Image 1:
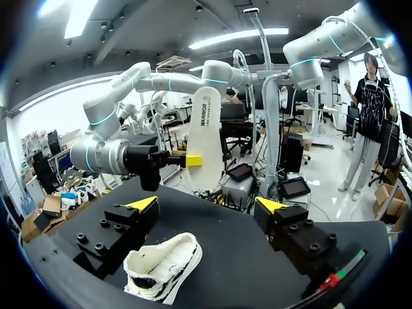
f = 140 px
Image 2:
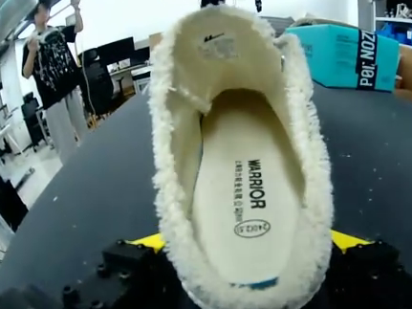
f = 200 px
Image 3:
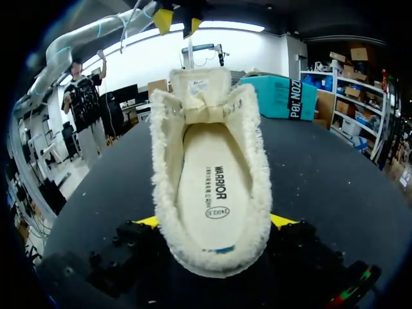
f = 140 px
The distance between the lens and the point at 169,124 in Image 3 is 11 cm.
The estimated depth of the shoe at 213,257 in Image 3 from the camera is 5 cm.
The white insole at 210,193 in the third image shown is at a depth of 11 cm.
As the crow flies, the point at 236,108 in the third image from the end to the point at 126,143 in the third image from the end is 134 cm.
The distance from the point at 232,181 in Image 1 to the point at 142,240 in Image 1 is 121 cm.
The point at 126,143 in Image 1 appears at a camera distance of 30 cm.
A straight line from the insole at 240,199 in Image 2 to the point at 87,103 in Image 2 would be 268 cm long.
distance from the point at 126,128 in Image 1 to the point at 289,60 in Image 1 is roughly 448 cm
